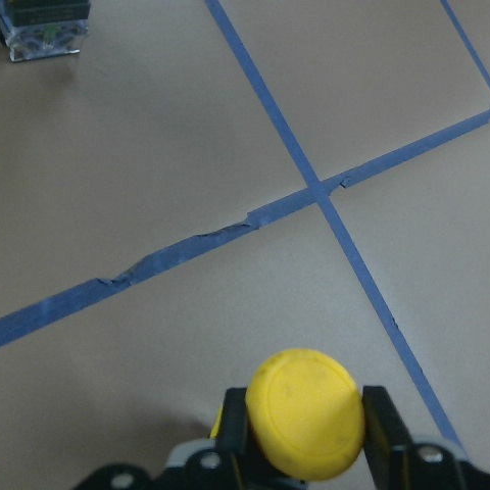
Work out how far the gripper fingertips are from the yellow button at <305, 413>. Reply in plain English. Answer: Straight-line range from the fingertips to the yellow button at <305, 413>: 1.9 cm.
